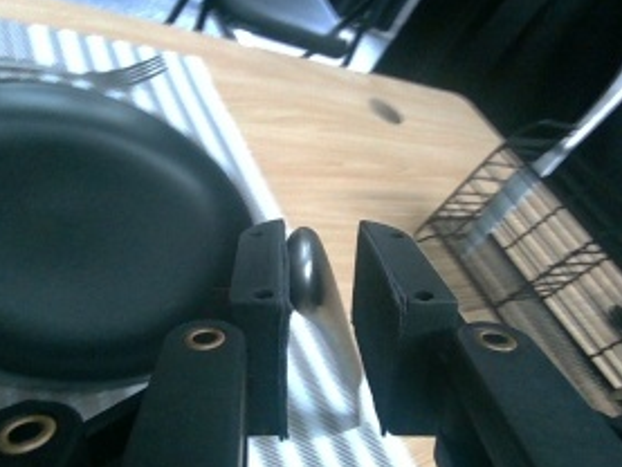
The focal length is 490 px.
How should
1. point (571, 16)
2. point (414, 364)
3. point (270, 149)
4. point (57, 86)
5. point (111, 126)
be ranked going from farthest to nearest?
point (571, 16) → point (270, 149) → point (111, 126) → point (57, 86) → point (414, 364)

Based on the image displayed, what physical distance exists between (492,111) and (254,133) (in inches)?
55.51

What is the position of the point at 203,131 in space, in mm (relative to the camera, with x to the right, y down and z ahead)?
(-90, -85, 403)

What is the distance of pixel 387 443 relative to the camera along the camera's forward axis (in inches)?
11.45

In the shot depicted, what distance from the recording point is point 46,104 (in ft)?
0.968

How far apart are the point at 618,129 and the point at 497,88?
399mm

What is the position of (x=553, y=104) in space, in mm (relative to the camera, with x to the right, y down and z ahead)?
(714, -382, 1505)

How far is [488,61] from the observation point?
1.632 metres

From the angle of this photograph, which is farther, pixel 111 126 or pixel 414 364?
pixel 111 126

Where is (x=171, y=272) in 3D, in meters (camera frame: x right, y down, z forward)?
(-0.082, 0.023, 0.281)

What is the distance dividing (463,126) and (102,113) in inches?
21.07

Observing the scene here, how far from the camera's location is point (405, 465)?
287 millimetres

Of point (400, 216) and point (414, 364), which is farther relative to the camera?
point (400, 216)

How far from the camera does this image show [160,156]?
330 millimetres

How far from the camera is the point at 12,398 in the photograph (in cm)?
20.3

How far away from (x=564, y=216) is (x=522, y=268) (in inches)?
8.03

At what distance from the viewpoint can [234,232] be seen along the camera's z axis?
0.310 metres

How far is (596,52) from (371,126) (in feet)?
3.855

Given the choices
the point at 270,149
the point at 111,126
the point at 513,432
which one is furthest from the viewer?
the point at 270,149

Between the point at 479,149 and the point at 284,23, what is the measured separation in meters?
0.630

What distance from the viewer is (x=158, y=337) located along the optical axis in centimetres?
24.1

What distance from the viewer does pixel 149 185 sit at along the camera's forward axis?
1.037 feet

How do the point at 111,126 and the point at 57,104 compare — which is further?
the point at 111,126
